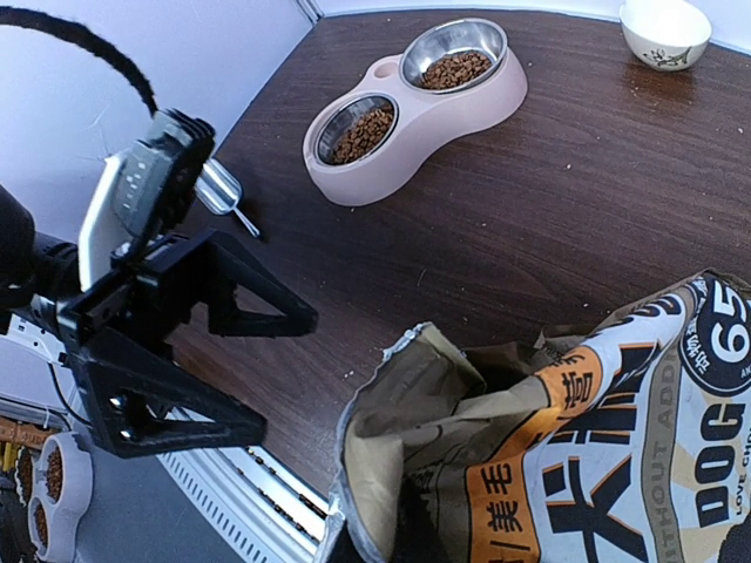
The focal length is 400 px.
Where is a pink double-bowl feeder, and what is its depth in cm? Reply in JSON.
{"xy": [431, 117], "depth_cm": 42.2}
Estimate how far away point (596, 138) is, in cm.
37.2
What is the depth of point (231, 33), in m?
0.641
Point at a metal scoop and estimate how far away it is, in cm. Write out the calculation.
Location: (217, 188)
Edges: (218, 213), (242, 190)
Size in pixels = √((242 − 218)² + (213 − 190)²) = 33 px
Real size ≈ 4.7 cm
Distance from the camera = focal length × real size ÷ size in pixels = 400 × 4.7 ÷ 33 = 57.0 cm
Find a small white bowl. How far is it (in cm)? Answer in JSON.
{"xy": [665, 32], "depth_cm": 31.8}
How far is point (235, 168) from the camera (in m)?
0.618
